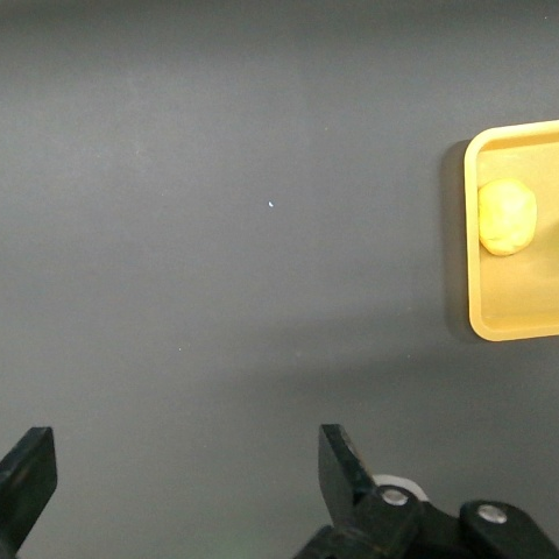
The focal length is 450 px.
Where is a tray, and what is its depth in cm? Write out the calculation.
Position in the image: (516, 327)
Edges: (524, 125), (524, 338)
Size in the image = 338 - 125 = 213 px
Actual size ≈ 26.1 cm
Depth = focal length × actual size / size in the image = 450 × 26.1 / 213 = 55.1 cm
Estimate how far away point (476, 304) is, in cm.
56.8
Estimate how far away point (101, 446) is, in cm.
63.9
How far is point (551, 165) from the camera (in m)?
0.561
